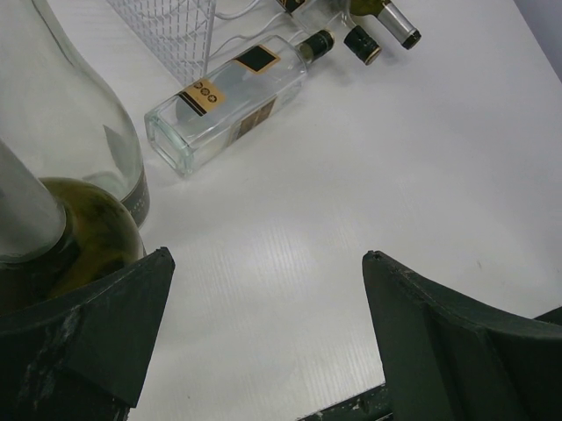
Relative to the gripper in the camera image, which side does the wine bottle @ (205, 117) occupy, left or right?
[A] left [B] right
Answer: [A]
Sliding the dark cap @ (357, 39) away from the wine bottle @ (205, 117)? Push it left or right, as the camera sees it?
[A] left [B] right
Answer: [B]
